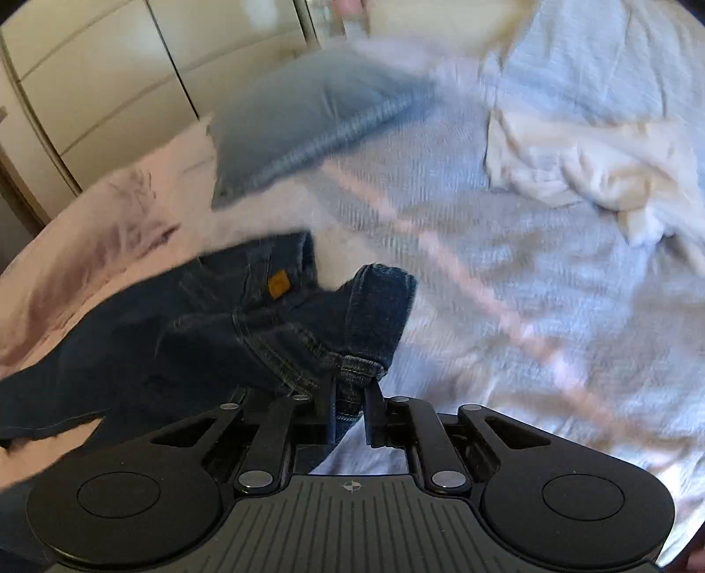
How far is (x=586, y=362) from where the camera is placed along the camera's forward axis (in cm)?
22.0

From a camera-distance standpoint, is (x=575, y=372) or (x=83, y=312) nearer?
(x=575, y=372)

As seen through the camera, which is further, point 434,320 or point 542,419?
point 434,320

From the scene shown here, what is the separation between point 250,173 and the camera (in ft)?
1.650

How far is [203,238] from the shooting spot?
0.469 meters

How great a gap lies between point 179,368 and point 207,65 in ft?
6.445

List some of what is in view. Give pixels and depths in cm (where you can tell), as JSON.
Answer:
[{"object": "crumpled cream garment", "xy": [586, 163], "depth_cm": 31.8}, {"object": "band", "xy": [353, 353]}, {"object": "blue-grey pillow", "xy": [309, 115], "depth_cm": 48.4}]

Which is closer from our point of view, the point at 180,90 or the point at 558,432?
the point at 558,432

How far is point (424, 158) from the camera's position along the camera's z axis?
16.93 inches

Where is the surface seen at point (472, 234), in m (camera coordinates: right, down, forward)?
(0.125, -0.076, 0.329)

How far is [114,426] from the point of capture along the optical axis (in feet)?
0.967

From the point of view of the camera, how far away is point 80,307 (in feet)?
1.572

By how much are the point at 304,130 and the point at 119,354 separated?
0.446 m

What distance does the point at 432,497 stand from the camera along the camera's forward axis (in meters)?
0.053

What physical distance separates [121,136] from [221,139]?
1.566 meters

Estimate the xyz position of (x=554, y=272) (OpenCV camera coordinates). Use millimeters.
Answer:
(190, -32, 269)

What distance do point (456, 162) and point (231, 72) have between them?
1852 millimetres

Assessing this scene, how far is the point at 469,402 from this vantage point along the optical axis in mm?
228
